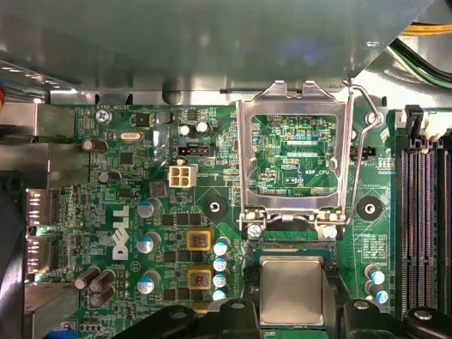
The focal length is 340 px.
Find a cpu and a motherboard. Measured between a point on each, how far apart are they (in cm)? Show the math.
Cpu: at (292, 288), depth ≈ 15.8 cm
Motherboard: at (126, 160), depth ≈ 16.7 cm
Gap across the image ≈ 10.1 cm
Depth gap = 16.7 − 15.8 = 0.9 cm
Distance = √(gap across the image² + depth gap²) = √(10.1² + 0.9²) = 10.1 cm
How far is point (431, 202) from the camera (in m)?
0.163
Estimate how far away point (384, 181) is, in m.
0.166
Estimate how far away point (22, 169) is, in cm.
13.6
